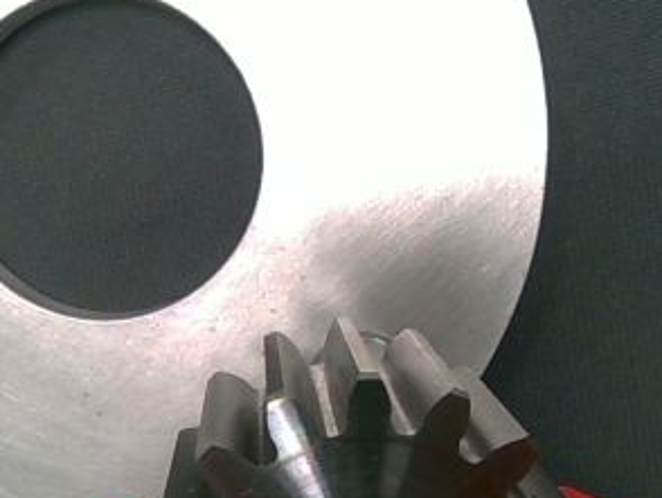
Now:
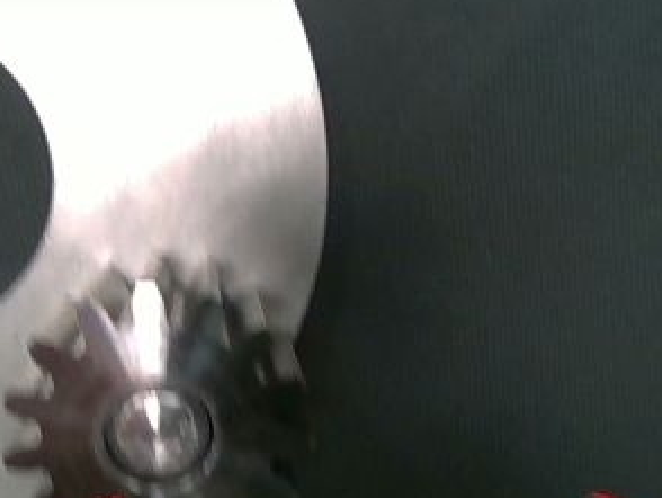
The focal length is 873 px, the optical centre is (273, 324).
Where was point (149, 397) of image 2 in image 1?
moved
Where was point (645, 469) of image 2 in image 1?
out of view
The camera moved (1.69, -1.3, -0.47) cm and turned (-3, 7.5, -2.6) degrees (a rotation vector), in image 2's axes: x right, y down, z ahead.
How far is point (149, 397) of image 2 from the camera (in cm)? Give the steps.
Same point in image 1: it moved, so can't triangulate
Estimated depth ≈ 11.4 cm
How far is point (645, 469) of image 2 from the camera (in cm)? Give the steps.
Same point in image 1: out of view, so can't triangulate
Estimated depth ≈ 16.3 cm
